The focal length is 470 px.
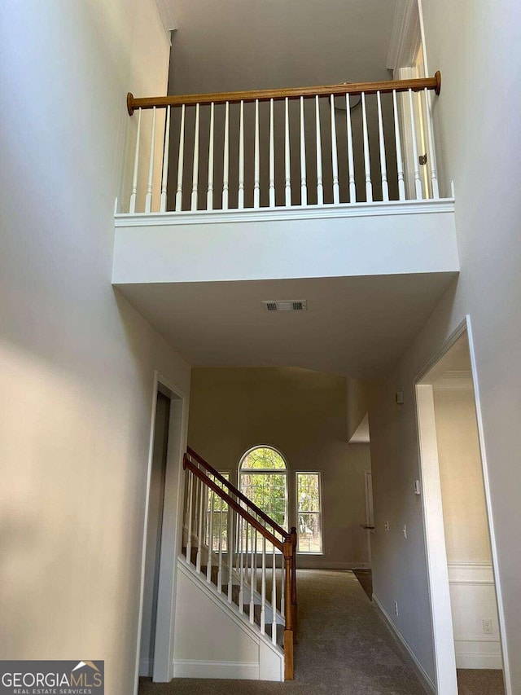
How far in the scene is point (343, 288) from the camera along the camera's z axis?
268 centimetres

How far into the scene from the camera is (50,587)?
198cm

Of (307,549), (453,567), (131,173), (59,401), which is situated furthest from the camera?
(307,549)

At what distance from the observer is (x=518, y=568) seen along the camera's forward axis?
1805 mm

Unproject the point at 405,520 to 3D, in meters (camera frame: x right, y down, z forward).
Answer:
(1.28, 1.52, 4.14)

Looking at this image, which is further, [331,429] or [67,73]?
[331,429]

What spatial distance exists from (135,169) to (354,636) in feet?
15.8

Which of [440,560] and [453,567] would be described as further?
[453,567]

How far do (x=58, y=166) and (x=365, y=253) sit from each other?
1.58 metres

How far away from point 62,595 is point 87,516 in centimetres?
36

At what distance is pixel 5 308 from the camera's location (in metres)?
1.67

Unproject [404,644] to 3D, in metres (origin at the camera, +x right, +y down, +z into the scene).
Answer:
(1.27, 2.61, 4.16)

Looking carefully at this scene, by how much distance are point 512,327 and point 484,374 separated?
366 millimetres

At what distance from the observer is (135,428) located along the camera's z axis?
303cm

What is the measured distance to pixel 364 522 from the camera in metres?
9.41

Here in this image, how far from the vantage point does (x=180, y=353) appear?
4125 millimetres

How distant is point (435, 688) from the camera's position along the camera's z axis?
10.3 ft

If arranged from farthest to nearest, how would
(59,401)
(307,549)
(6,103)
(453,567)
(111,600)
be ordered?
1. (307,549)
2. (453,567)
3. (111,600)
4. (59,401)
5. (6,103)

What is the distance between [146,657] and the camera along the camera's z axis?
390cm

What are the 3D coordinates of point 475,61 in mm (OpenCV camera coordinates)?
(1023, -1362, 2248)

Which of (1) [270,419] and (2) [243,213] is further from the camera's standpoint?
(1) [270,419]

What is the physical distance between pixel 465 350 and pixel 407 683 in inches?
106

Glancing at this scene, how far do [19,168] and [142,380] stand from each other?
1.68 m
